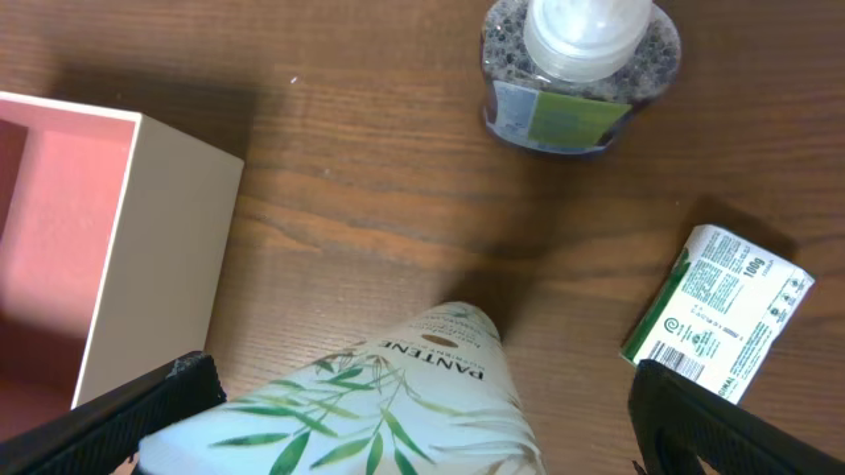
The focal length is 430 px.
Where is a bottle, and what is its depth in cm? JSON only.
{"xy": [578, 54], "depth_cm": 15.0}
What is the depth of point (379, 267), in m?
0.278
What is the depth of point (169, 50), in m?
0.319
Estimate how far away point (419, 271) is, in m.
0.273
